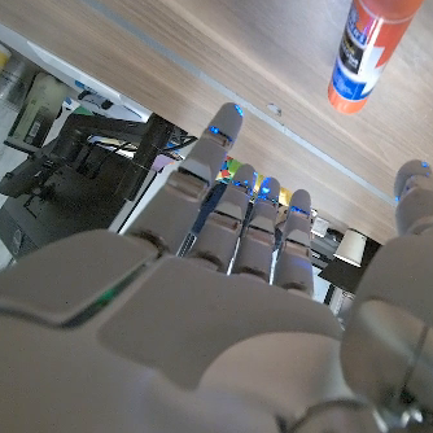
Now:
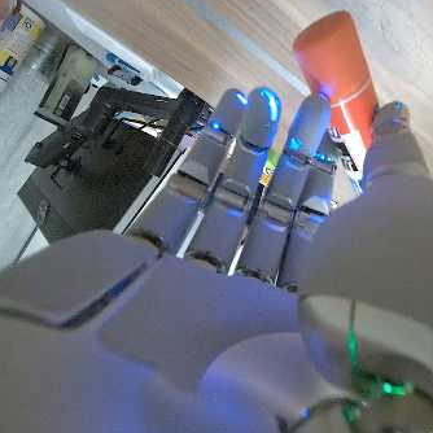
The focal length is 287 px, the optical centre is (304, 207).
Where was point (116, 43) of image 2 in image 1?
[81, 73]
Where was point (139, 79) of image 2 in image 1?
[110, 103]
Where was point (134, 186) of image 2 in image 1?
[109, 210]
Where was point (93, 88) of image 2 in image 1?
[66, 113]
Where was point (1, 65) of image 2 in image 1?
out of view
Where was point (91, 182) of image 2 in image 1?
[66, 208]
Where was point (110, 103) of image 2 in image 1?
[81, 129]
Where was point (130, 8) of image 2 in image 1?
[89, 44]
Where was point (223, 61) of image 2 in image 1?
[183, 90]
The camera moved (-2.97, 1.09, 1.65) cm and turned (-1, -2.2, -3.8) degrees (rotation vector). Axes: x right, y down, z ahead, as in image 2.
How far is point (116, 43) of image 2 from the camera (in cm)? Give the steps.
In image 1: (81, 73)
Lens distortion: small, but non-square pixels can throw off triangulation
Estimated depth ≈ 48.3 cm
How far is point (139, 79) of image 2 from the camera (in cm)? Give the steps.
In image 1: (110, 103)
Lens distortion: small, but non-square pixels can throw off triangulation
Estimated depth ≈ 73.2 cm
